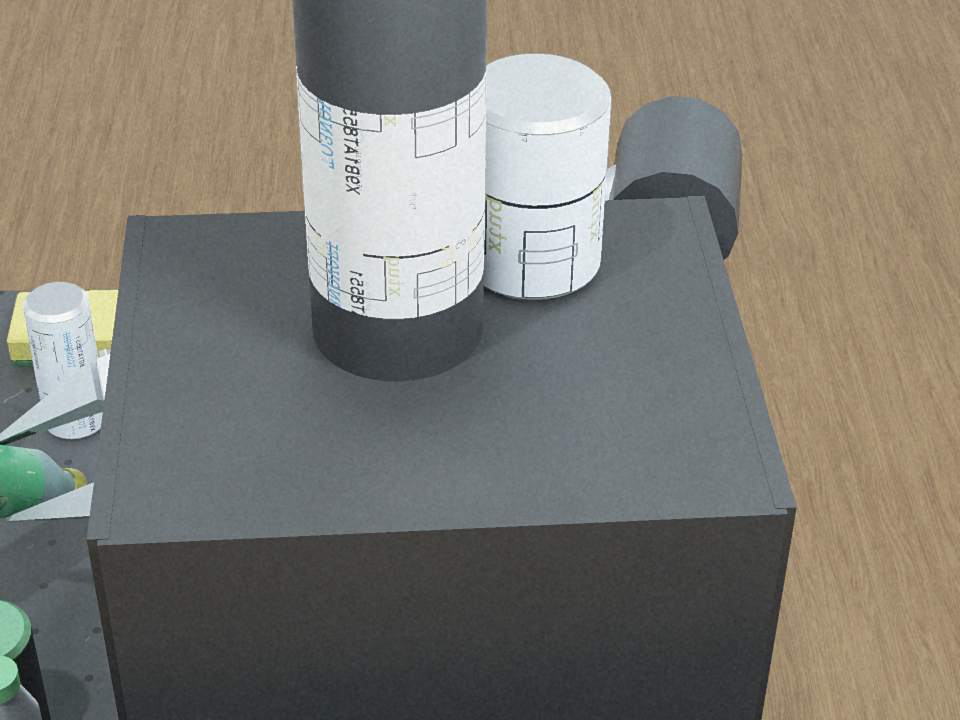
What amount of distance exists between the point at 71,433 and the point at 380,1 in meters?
0.858

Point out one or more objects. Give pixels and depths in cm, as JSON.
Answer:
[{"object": "can", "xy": [61, 344], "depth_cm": 149.5}]

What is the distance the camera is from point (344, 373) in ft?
3.023

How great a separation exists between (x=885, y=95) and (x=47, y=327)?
2563 millimetres

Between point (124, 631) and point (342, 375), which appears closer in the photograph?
point (124, 631)

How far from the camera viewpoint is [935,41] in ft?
12.725

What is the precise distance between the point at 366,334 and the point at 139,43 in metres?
3.080

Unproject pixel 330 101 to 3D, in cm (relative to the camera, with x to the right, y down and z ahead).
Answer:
(-6.7, -11.6, 82.4)

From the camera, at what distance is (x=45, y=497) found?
1.368 metres

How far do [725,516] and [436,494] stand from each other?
13.4 centimetres

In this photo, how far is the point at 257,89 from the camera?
3.703 meters

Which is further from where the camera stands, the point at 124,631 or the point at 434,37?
the point at 124,631

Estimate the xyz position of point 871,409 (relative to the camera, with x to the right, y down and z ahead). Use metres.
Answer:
(0.630, 0.080, 2.965)

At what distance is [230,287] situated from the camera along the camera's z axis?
975 mm

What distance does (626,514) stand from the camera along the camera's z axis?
2.775 feet

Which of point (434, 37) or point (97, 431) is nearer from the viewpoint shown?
point (434, 37)

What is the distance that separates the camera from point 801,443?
2.900 m

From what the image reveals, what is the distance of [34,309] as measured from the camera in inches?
58.51
